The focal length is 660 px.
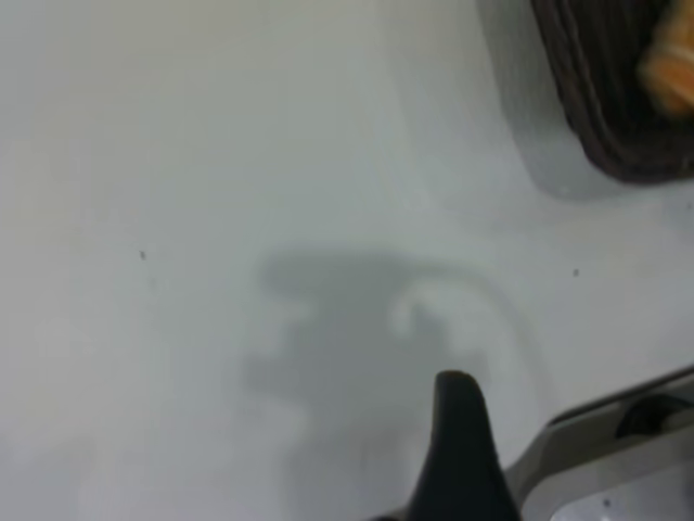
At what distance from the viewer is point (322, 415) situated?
1.505ft

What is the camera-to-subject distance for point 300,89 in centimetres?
45.7

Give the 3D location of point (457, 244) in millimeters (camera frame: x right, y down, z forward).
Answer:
(71, -16, 455)

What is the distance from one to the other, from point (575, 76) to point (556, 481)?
0.256 metres

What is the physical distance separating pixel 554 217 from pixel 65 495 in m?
0.387

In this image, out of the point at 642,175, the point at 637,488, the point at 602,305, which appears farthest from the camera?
the point at 602,305

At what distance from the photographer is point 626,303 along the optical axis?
0.454 m

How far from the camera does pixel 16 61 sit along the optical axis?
460 mm

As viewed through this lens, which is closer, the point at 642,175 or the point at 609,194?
the point at 642,175

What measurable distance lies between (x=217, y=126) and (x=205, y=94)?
0.023 metres

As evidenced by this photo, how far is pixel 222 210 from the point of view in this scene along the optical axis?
1.505 ft

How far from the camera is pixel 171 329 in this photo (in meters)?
0.460

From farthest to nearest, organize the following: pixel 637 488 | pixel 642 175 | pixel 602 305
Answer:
1. pixel 602 305
2. pixel 637 488
3. pixel 642 175

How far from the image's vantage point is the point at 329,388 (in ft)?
1.504

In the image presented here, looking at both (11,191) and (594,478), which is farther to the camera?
(11,191)

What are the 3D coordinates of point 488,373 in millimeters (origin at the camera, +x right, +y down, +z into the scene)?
(92, 72, 456)

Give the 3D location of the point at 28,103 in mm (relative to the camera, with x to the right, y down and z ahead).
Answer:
(-223, -113, 460)

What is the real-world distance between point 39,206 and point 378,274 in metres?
0.238

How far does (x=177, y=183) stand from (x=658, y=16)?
0.339 m

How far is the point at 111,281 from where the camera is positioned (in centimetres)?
46.1

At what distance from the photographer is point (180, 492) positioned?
1.515 feet

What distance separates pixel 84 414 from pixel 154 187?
164 mm

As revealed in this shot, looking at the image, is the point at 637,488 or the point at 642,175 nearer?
the point at 642,175
